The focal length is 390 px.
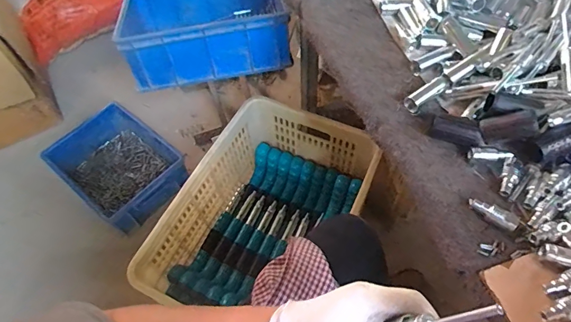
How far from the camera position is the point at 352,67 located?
1.999 feet

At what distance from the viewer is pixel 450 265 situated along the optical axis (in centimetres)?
46.3

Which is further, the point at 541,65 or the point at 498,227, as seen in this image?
the point at 541,65

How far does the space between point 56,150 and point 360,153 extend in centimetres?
88.4

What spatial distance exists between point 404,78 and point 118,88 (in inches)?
40.84

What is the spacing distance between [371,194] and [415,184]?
1.932ft

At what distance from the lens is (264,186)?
1131mm

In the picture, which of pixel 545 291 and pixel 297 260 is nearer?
pixel 545 291

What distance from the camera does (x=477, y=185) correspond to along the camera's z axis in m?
0.50

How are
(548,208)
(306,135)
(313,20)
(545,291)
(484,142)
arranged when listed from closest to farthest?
(545,291), (548,208), (484,142), (313,20), (306,135)

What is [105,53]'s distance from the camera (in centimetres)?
149.2

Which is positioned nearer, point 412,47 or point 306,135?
point 412,47

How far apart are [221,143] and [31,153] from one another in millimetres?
846

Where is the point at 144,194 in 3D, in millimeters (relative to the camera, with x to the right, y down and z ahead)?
(-382, 90, 1053)

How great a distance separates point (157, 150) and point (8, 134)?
482 mm

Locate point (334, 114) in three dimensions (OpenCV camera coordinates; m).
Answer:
(0.152, -0.146, 1.208)

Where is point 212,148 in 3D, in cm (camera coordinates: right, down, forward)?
(-16.9, -3.0, 90.4)

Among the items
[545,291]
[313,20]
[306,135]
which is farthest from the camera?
[306,135]

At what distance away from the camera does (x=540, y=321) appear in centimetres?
39.7

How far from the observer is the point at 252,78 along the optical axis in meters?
1.36

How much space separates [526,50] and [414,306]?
1.379 feet

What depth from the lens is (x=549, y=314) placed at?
1.294ft

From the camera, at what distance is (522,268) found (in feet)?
1.41
